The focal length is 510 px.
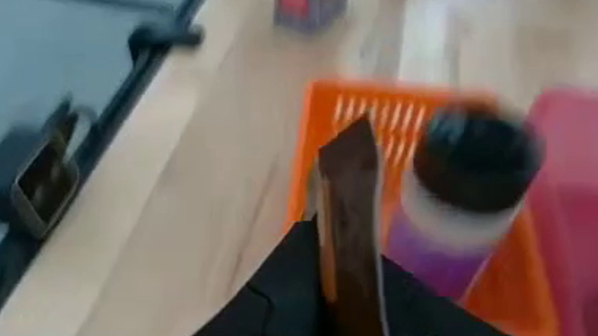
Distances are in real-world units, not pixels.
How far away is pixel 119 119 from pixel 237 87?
0.09m

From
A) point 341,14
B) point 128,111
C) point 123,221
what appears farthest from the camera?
point 341,14

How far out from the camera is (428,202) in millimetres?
192

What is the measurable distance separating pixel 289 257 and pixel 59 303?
22.5cm

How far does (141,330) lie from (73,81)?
1628 millimetres

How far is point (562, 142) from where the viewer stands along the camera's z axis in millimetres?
314

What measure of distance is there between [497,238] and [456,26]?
0.31 meters

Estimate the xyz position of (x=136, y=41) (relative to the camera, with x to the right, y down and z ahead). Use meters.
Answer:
(-0.138, -0.107, 0.418)

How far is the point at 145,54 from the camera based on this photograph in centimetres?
41.1

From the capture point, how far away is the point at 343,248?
0.07 m

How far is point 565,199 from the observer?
0.33 metres

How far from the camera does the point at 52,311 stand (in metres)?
0.26

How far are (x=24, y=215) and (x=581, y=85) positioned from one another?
40.6cm

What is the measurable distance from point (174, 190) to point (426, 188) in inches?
7.02

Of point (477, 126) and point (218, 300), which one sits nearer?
point (477, 126)

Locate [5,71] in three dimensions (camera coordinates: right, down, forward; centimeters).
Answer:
(-103.2, -33.8, 170.3)

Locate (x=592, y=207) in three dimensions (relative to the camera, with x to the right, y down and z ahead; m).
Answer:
(0.181, 0.024, 0.326)

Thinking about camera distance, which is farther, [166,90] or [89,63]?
[89,63]

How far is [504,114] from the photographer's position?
0.20m

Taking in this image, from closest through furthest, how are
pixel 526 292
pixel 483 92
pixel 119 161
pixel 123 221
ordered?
pixel 526 292, pixel 123 221, pixel 119 161, pixel 483 92

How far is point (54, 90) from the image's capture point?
1.64 meters

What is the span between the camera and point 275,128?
0.36 m

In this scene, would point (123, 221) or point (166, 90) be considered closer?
point (123, 221)
